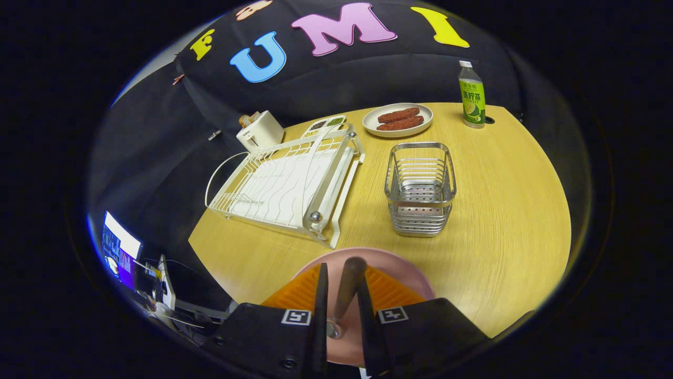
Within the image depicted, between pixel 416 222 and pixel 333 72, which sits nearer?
pixel 416 222

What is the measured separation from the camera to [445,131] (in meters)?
0.334

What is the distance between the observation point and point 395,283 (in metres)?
0.102

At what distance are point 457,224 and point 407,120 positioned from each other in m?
0.331

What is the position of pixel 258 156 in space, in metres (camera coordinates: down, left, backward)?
(-0.169, 0.302, -0.571)

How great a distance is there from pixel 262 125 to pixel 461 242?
67.0cm

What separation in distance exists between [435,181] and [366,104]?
53.6 cm

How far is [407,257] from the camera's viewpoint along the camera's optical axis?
0.216 meters

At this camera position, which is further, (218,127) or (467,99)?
(218,127)

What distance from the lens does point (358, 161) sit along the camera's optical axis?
35.8cm

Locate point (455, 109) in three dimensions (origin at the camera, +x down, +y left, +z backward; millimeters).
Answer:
(-303, -350, -371)

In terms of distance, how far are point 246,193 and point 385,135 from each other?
0.460 m

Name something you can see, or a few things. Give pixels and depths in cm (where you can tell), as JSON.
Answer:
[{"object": "small tray", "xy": [325, 122], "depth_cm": 58.4}, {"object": "white toaster", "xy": [260, 131], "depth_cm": 52.7}, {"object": "bottle", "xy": [471, 96]}, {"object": "plate", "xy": [392, 263]}, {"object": "white dish", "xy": [398, 133], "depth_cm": 36.5}, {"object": "screen", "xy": [120, 250]}]

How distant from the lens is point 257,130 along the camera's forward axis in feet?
1.701

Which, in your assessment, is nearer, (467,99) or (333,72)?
(467,99)

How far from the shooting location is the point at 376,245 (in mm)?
247

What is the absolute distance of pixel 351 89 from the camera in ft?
1.835

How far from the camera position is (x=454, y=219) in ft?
0.707
